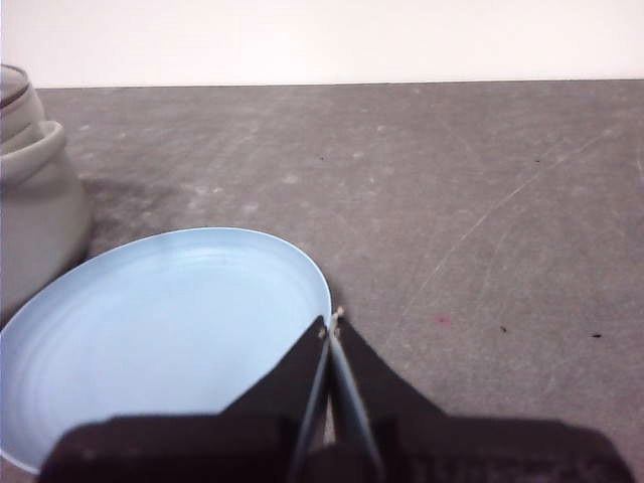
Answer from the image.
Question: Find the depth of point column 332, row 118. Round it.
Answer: 62 cm

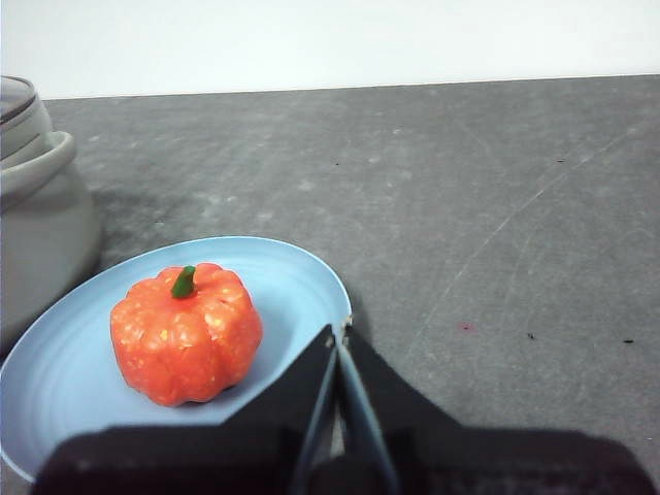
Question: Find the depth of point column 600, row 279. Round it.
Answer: 31 cm

